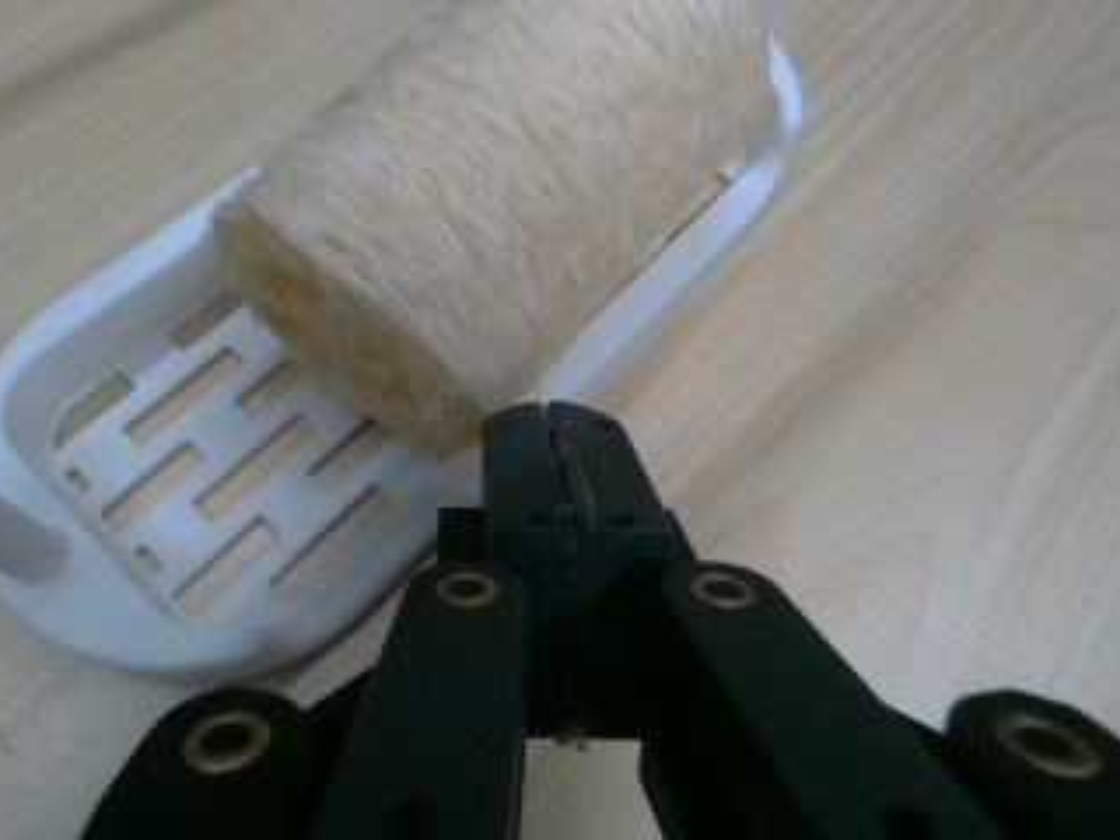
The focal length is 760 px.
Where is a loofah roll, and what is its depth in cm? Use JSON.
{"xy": [446, 225], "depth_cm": 9.7}
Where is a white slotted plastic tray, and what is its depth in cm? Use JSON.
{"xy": [239, 505], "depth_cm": 12.1}
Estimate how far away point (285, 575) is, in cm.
11.7
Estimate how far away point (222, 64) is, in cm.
16.1
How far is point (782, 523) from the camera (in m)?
0.127
